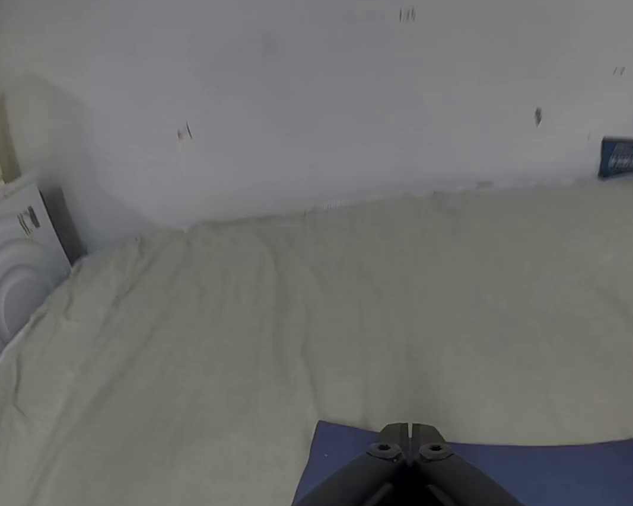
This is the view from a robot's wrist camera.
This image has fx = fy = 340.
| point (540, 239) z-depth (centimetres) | 48 |
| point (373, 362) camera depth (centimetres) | 38 |
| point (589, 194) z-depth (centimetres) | 56 |
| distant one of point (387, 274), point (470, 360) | point (387, 274) |
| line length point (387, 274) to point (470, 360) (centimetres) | 21 |
